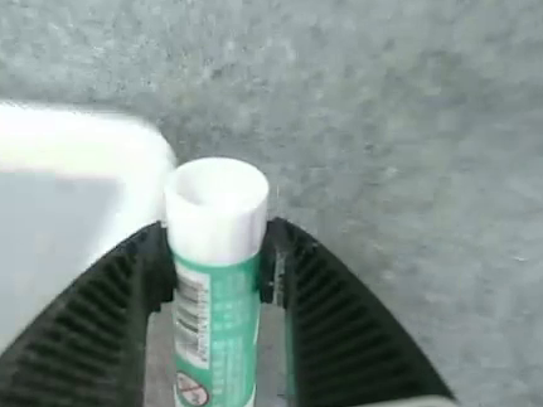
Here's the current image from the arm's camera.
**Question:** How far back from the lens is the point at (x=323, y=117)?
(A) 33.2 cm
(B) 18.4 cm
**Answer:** (B) 18.4 cm

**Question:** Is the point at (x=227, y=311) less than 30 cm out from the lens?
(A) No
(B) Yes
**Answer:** (B) Yes

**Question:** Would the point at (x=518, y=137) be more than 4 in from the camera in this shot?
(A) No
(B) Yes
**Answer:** (B) Yes

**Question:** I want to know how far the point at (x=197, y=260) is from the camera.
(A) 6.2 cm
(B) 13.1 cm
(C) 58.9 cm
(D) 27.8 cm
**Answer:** (B) 13.1 cm

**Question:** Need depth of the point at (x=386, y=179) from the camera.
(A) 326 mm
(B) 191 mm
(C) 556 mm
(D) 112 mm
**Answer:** (B) 191 mm

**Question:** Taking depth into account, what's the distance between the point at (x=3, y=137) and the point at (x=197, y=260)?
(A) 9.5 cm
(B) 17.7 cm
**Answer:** (A) 9.5 cm

